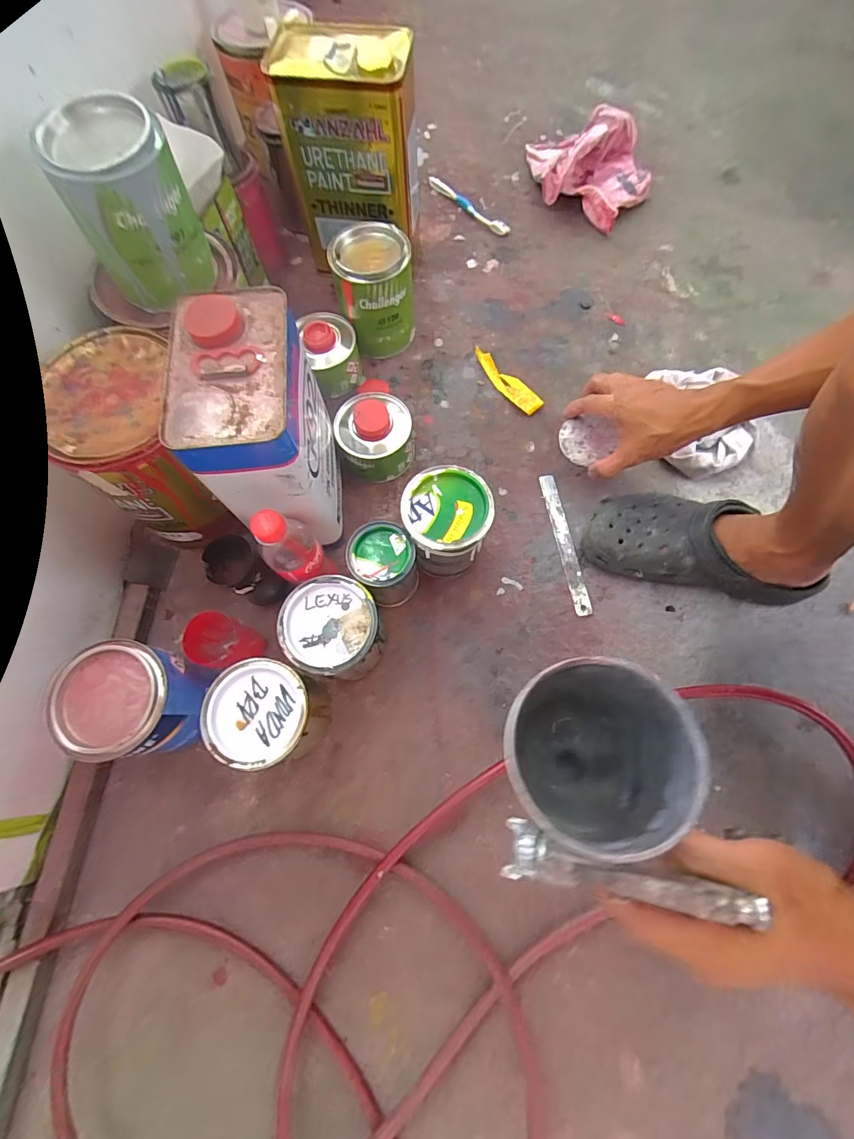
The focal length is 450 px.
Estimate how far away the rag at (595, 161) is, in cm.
77.1
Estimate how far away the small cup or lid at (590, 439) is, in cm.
58.1
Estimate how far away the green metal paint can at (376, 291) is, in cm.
64.9
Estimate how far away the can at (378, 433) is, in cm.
59.8
